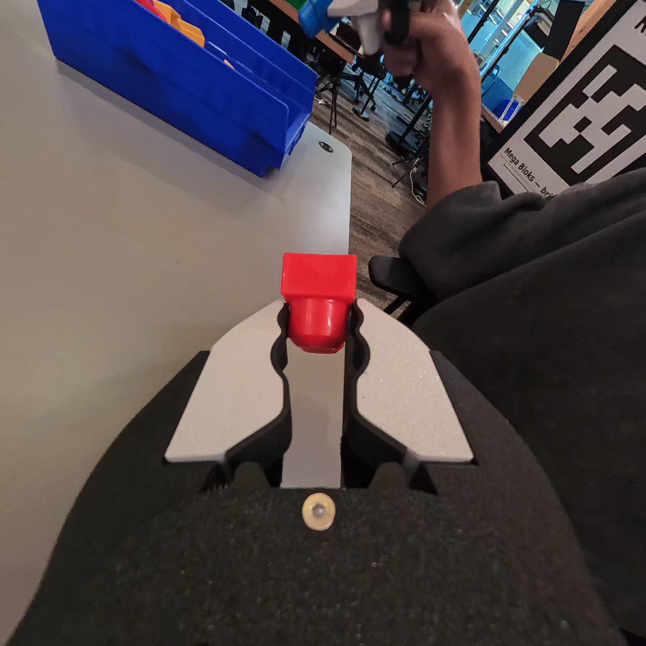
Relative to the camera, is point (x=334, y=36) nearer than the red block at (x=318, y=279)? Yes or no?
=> No.
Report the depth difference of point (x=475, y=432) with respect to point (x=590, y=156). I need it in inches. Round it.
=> -16
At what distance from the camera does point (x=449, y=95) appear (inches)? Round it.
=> 14
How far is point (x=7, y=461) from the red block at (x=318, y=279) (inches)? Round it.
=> 8
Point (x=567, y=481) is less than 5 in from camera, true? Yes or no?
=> No.
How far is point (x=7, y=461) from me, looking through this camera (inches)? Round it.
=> 6
